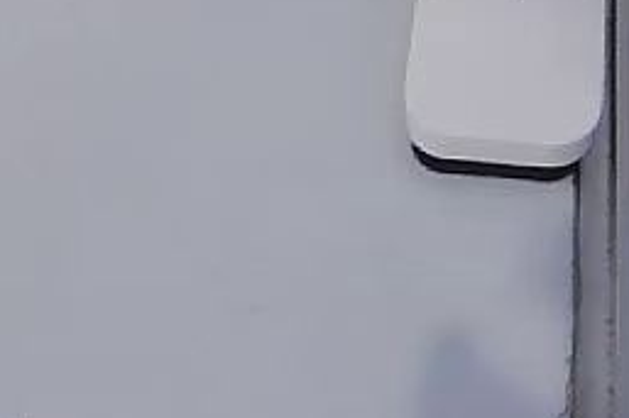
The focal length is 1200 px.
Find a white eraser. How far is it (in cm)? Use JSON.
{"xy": [512, 3], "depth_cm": 40.0}
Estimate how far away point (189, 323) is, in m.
0.36
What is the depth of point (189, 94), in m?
0.41
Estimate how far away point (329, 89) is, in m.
0.41
